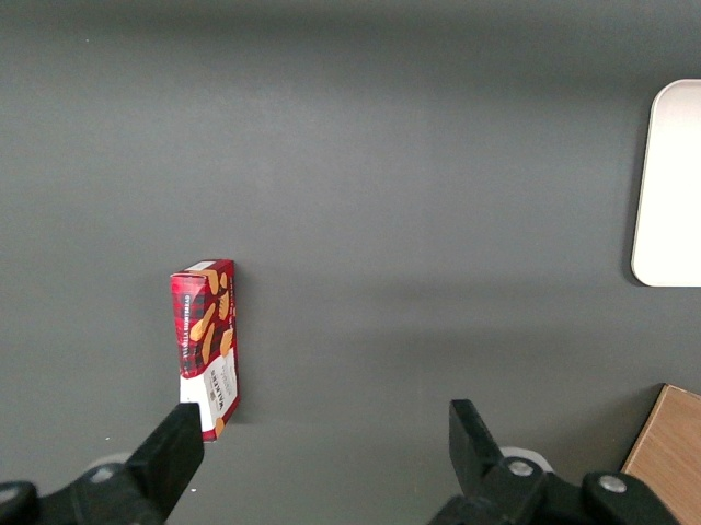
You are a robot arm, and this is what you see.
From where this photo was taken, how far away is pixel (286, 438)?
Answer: Roughly 23.0 in from the viewpoint.
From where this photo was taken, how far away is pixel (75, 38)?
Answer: Roughly 19.6 in from the viewpoint.
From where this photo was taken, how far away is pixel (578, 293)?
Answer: Roughly 21.9 in from the viewpoint.
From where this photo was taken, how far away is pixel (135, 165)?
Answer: Roughly 20.6 in from the viewpoint.
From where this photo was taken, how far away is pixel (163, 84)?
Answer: Roughly 20.0 in from the viewpoint.
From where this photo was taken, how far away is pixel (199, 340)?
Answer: Roughly 18.2 in from the viewpoint.
